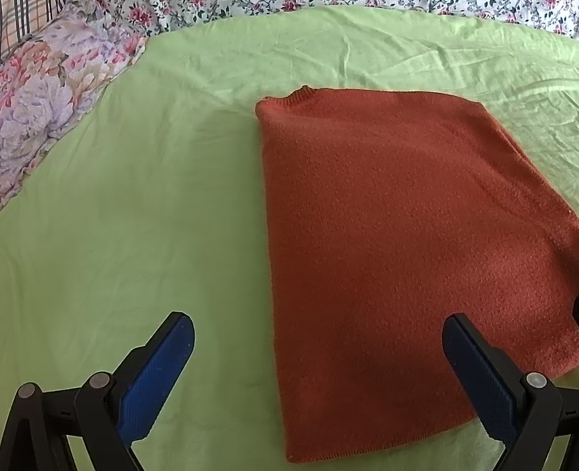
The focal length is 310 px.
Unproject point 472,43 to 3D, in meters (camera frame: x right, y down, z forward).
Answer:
(0.293, -0.317, 0.367)

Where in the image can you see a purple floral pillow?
(37, 107)

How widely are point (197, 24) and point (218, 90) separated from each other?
0.858ft

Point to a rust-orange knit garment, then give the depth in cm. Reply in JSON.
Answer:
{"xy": [399, 241], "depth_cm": 17.4}

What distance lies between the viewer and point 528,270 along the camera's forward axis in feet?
0.490

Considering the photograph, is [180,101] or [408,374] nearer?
[408,374]

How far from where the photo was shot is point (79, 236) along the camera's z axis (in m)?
0.263

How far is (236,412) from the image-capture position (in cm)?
16.0

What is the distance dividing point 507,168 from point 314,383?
0.713ft

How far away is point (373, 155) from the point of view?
21.4 centimetres

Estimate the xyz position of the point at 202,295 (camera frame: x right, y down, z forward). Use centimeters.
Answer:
(-6.3, 4.2, 21.2)

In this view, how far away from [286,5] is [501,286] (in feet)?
1.853

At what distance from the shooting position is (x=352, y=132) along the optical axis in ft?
0.790

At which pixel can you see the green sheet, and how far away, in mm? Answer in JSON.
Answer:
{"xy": [126, 212], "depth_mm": 276}

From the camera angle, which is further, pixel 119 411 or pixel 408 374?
pixel 408 374

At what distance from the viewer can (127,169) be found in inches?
12.48

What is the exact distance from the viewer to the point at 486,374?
72mm

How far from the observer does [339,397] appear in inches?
5.46

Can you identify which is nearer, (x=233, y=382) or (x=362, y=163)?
(x=233, y=382)

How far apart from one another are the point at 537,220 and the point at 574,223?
1.36 inches
